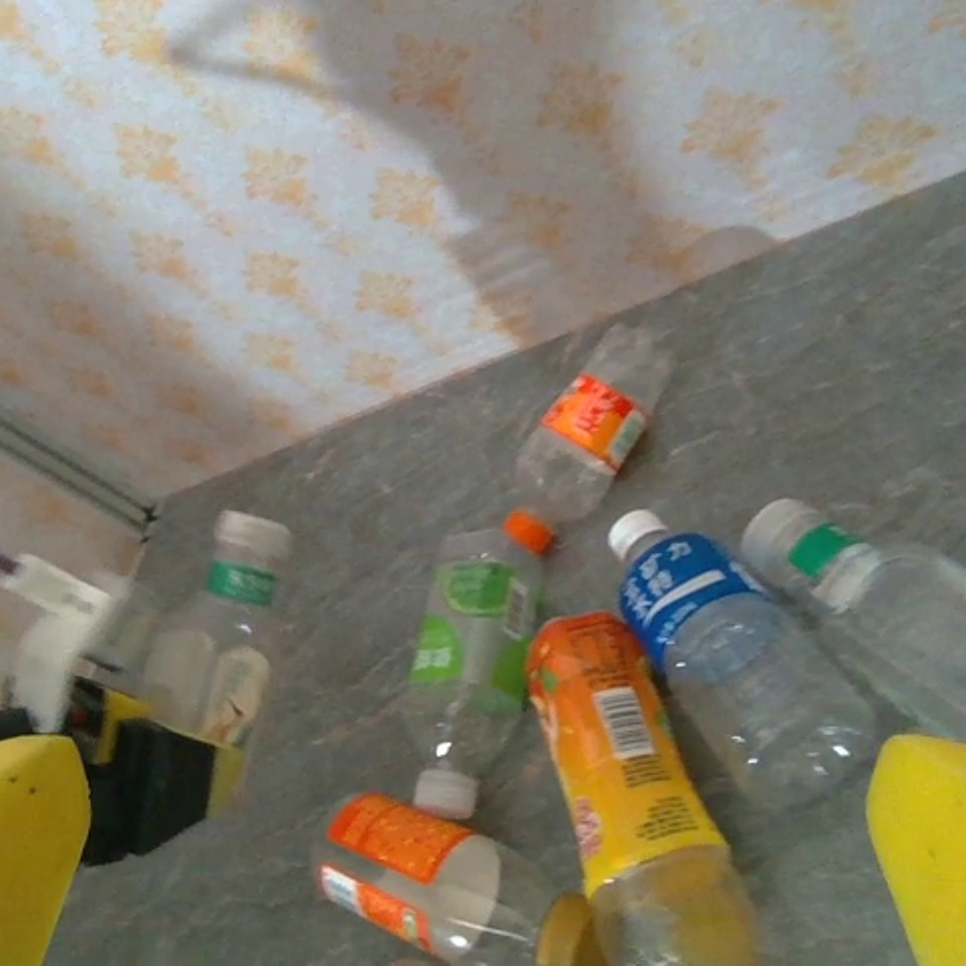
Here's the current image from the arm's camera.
> During a left-to-right gripper sweep in the camera's view, is the blue-labelled bottle seen at x=709, y=624 reached before or after the gripper's present spot?
after
> If the gripper is at the image centre, which way, left or right, must it move in the image to reach the blue-labelled bottle seen at x=709, y=624?
right
